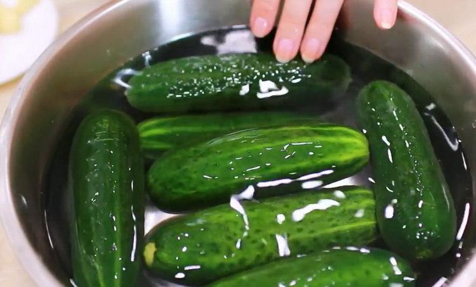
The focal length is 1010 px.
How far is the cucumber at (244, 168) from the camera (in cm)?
55.9
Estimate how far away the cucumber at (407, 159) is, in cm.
55.4
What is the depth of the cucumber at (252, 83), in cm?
60.3
